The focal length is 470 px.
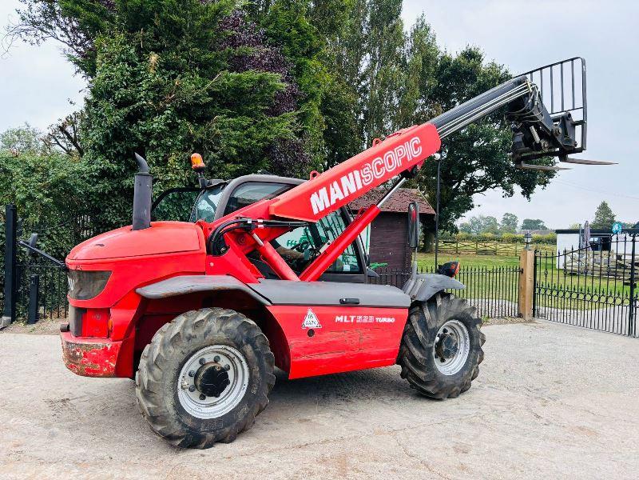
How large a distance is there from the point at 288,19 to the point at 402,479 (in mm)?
17731

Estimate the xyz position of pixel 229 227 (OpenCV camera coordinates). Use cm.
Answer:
(-81, -11, 427)

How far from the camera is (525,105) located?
6.54 metres

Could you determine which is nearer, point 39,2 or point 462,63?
point 39,2

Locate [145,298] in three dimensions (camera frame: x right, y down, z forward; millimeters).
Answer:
(-1509, 510, 4125)

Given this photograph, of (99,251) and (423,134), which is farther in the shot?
(423,134)

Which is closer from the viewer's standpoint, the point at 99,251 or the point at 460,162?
the point at 99,251

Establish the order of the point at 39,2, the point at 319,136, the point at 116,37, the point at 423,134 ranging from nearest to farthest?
1. the point at 423,134
2. the point at 116,37
3. the point at 39,2
4. the point at 319,136

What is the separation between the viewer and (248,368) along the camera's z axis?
4.05 meters

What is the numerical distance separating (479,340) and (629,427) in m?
1.61

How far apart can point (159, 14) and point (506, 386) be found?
11.5 m

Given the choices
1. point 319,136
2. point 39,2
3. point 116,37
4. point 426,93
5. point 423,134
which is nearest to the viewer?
point 423,134

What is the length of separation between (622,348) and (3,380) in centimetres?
953

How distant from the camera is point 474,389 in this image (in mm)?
5734

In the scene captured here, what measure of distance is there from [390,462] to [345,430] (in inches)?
28.3

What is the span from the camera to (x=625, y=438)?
4.33m

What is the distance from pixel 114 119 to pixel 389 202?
304 inches

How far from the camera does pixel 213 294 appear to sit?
443cm

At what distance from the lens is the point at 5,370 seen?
6.25m

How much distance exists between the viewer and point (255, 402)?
13.3ft

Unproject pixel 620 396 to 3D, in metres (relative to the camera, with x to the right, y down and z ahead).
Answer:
(3.60, 1.87, 5.69)

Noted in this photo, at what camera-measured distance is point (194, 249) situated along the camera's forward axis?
4195 millimetres

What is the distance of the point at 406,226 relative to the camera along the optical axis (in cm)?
1453
